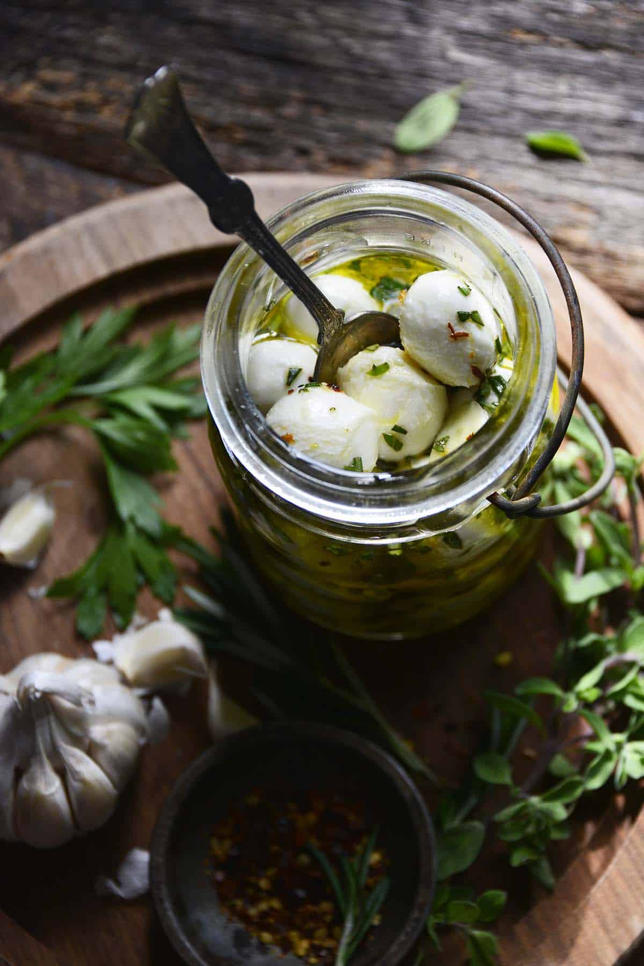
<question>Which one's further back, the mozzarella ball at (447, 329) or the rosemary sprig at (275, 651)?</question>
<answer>The rosemary sprig.</answer>
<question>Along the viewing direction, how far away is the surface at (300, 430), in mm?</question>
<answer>335 mm.</answer>
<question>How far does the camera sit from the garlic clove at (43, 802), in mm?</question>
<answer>405 mm.</answer>
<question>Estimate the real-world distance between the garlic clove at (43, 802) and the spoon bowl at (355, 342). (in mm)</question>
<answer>169 mm.</answer>
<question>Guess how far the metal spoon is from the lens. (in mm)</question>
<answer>320 mm.</answer>
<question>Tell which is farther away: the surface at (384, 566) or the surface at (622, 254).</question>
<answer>The surface at (622, 254).</answer>
